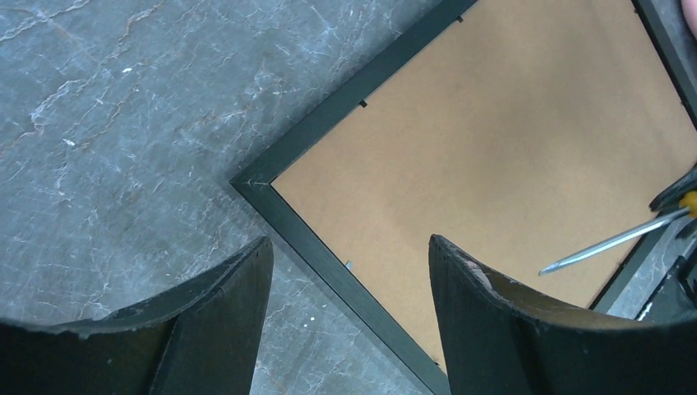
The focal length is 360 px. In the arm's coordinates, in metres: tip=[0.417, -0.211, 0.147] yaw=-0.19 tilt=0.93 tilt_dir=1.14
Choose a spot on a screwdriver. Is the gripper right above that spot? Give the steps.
Screwdriver: pixel (659, 224)
Where the gripper would land: (303, 226)
Error right in the picture ≈ 0.186 m
Error up in the picture ≈ 0.003 m
Picture right, in the arm's axes = (cos(yaw), sin(yaw)) = (cos(-0.19), sin(-0.19)) = (0.982, -0.189)
Picture up, in the arm's axes = (-sin(yaw), cos(yaw)) = (0.189, 0.982)
Move = error right × picture right + error up × picture up = 0.186 × (0.982, -0.189) + 0.003 × (0.189, 0.982) = (0.183, -0.032) m
Target = tip + move = (0.417, -0.211) + (0.183, -0.032) = (0.600, -0.243) m
Length of the move = √(0.183² + (-0.032)²) = 0.186 m
Lined up (within 0.02 m)? 0.186 ≥ 0.02, so no
